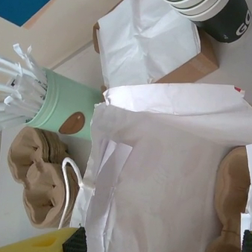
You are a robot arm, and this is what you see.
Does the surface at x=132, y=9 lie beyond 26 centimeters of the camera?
yes
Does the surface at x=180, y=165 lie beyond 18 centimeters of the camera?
yes
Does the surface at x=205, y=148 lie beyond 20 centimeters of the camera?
yes
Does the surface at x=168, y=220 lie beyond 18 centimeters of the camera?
yes
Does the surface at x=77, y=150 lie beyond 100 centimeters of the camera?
no
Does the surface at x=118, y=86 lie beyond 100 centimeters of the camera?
no
